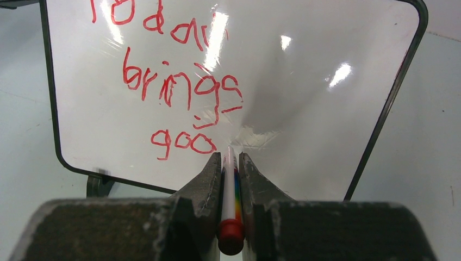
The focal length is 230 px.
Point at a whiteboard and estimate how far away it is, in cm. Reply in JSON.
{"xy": [185, 78], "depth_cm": 20.0}
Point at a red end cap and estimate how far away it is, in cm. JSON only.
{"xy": [231, 236], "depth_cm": 7.5}
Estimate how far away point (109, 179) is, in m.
0.24
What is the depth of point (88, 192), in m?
0.23
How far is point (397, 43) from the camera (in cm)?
17.2
